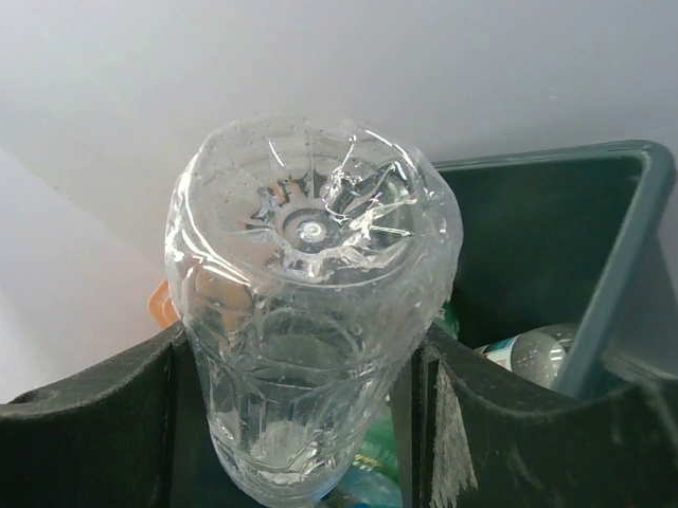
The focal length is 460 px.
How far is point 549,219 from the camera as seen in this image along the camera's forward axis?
1.008 ft

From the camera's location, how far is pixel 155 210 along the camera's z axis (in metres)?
0.706

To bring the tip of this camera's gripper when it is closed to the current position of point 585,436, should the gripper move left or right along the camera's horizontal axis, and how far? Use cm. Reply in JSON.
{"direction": "right", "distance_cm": 3.4}

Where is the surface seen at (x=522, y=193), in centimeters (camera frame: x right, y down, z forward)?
(12.1, -4.0, 30.5)

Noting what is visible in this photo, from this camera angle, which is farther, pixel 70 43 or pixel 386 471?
pixel 70 43

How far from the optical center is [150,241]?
0.820 metres

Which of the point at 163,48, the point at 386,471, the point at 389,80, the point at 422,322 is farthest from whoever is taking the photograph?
the point at 163,48

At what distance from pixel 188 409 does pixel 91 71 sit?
0.529 meters

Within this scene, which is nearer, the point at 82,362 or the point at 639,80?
the point at 639,80

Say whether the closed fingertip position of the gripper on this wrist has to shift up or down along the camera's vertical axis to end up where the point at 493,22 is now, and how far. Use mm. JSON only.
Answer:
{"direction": "up", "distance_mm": 157}

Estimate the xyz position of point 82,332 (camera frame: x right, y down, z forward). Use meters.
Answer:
(-0.466, 0.143, 0.816)

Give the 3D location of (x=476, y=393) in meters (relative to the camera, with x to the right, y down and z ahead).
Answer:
(0.022, 0.023, 0.074)

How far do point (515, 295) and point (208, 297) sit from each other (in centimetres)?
35.0

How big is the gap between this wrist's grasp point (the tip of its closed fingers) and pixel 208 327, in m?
0.048

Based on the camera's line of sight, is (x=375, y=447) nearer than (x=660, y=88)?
No

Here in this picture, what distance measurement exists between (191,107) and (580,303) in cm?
40.7

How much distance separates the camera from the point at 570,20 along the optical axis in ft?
0.838

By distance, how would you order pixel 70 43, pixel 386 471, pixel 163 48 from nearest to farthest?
1. pixel 386 471
2. pixel 163 48
3. pixel 70 43

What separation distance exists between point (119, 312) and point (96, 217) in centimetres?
18.3

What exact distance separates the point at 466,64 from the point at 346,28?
0.289ft

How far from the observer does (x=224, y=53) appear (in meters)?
0.398

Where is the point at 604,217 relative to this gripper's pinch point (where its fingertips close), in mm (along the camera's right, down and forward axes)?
(169, -40, 126)

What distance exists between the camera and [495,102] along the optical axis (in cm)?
31.2

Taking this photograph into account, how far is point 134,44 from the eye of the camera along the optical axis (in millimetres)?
445

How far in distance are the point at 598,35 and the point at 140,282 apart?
0.844 m

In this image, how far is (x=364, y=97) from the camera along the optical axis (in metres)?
0.362

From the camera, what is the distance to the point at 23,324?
2.494 ft
